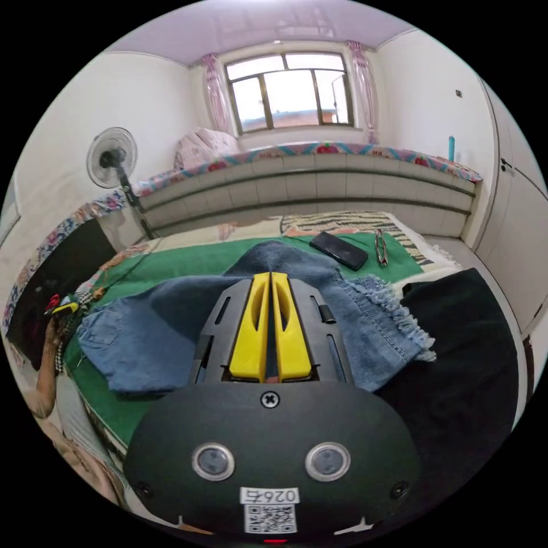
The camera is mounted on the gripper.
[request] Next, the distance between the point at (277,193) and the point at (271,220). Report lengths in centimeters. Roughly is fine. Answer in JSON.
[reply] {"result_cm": 55}
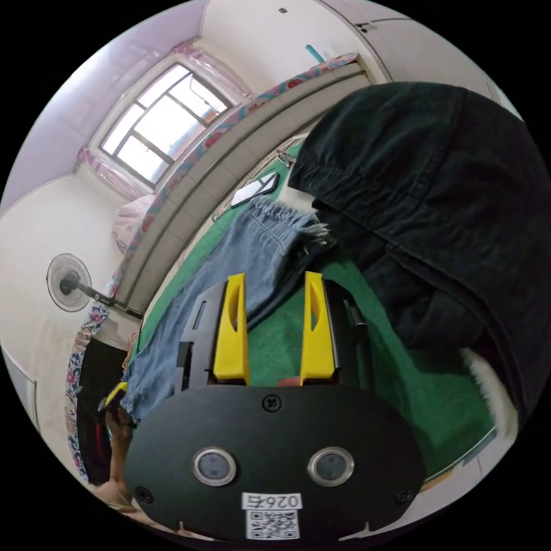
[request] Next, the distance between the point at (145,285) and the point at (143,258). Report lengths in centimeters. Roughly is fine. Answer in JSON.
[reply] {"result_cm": 32}
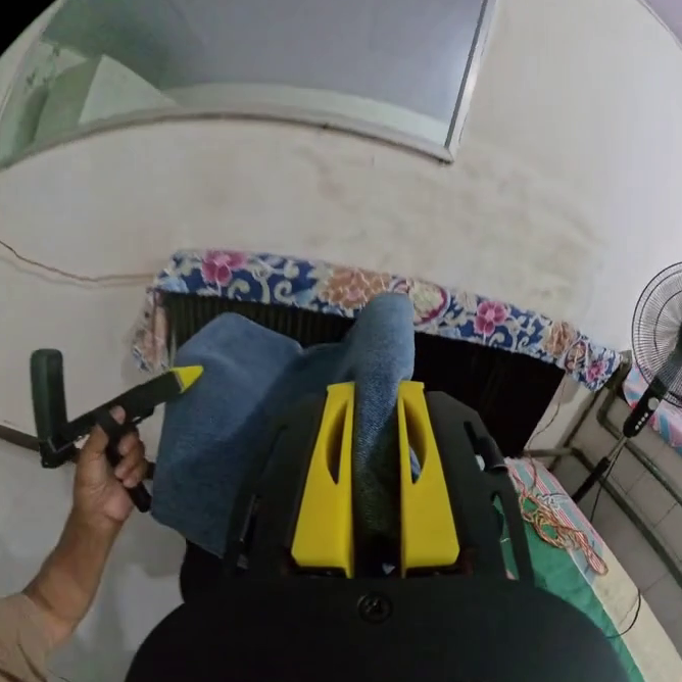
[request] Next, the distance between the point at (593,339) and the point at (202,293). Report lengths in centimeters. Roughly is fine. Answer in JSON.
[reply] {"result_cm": 157}
